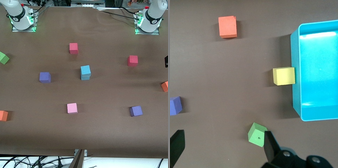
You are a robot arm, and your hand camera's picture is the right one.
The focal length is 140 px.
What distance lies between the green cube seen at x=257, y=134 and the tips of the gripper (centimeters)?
About 39.3 cm from the green cube seen at x=257, y=134.
